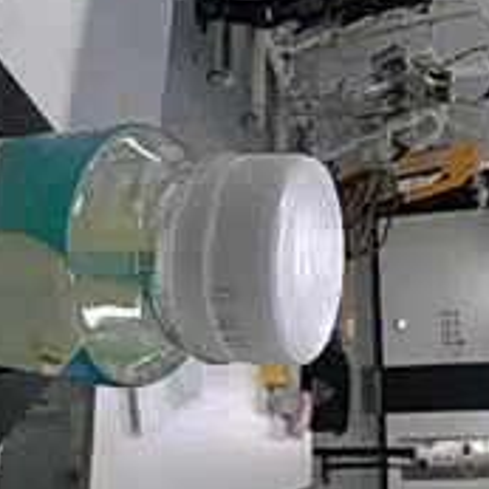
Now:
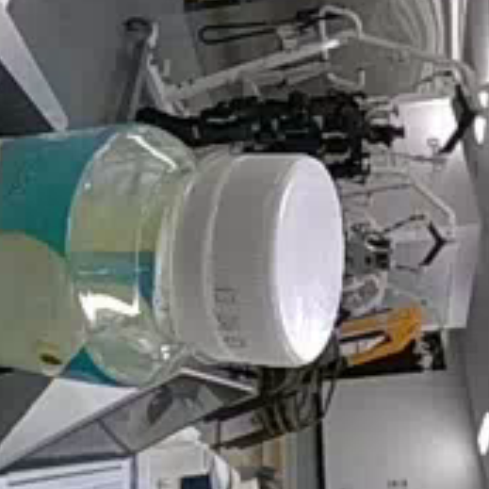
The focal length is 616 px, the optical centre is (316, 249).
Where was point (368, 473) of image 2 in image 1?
[422, 304]
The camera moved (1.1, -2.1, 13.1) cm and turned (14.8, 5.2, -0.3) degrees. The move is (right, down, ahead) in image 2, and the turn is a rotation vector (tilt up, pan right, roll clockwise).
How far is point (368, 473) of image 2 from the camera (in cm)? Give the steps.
In image 1: (422, 304)
Lens distortion: small
Without the rotation = (422, 304) rotated by (-14.8, -5.2, 0.3) degrees = (369, 471)
Shift in y = 471 - 473 = -2 px, too small to triangulate
Depth by eye ≈ 813.0 cm
